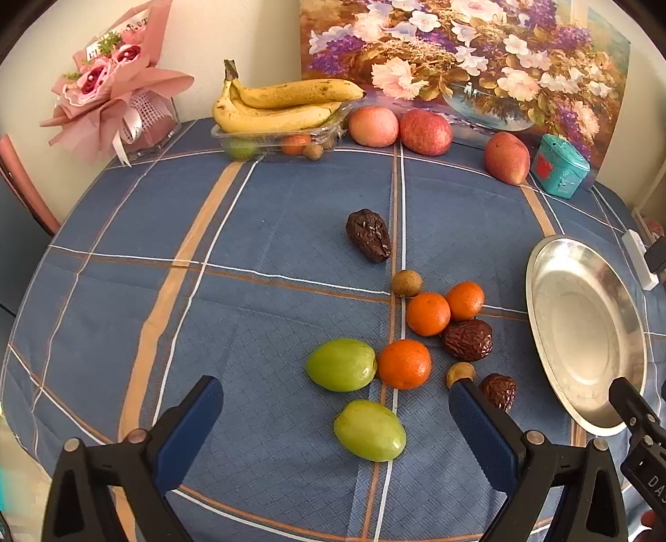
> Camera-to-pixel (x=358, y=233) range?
about 25.0 cm
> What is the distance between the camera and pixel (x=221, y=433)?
about 17.2 cm
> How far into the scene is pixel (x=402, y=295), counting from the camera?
about 22.8 cm
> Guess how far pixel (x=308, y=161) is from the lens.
about 35.1 cm
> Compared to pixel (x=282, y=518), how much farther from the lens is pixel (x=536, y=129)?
about 19.0 cm
